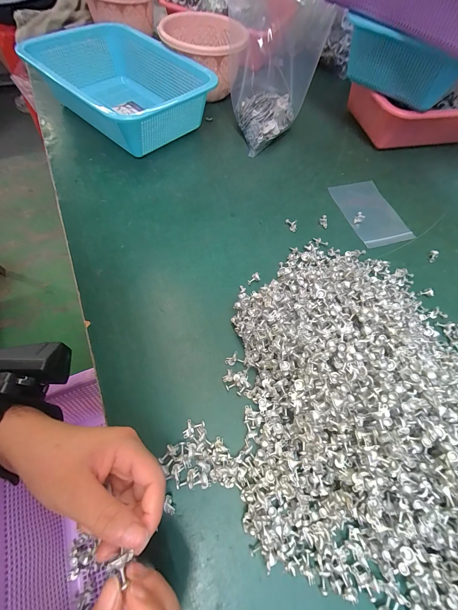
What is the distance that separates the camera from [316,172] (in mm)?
414

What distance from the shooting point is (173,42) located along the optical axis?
36.5 cm

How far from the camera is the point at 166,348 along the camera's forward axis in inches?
10.47

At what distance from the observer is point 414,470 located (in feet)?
0.613

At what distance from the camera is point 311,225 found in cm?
35.9

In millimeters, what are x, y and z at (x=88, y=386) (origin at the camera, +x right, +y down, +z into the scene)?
(-158, 91, 290)

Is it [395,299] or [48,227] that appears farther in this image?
[48,227]

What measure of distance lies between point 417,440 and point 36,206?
148.5 cm

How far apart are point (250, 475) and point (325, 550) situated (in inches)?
2.73

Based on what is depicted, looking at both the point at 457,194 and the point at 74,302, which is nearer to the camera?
the point at 457,194

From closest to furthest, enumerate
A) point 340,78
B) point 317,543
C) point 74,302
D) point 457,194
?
point 317,543 < point 457,194 < point 340,78 < point 74,302

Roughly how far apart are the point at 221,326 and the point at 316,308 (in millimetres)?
100

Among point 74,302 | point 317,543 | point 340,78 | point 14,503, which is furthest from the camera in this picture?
point 74,302

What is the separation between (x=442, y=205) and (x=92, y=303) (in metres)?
0.514

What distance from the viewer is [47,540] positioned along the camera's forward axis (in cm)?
25.9

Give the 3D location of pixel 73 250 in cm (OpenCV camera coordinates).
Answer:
(-18.5, -6.6, 30.8)

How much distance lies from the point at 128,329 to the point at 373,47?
1.637ft

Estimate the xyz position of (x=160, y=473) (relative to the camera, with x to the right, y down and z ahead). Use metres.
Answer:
(-0.045, 0.111, 0.171)

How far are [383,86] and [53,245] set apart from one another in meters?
1.180

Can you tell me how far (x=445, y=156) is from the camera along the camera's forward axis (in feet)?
1.473

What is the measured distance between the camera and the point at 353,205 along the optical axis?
1.261ft

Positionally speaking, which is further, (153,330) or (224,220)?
(224,220)

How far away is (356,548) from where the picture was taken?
0.195 meters
